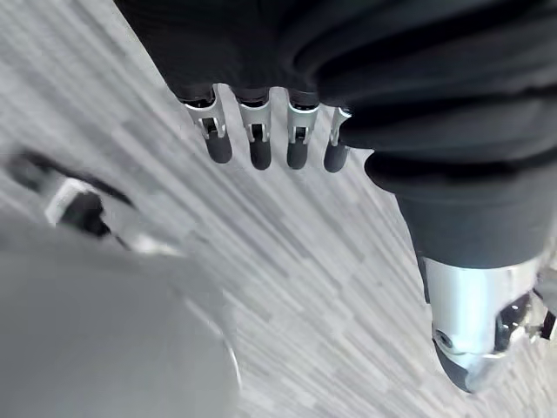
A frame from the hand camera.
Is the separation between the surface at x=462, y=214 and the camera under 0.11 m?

Yes.

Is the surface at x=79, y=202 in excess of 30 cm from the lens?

Yes.

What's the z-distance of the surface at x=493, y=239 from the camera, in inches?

2.6

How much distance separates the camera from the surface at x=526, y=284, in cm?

8.2

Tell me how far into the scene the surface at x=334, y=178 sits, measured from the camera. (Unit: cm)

79.1

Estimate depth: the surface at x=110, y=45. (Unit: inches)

19.4

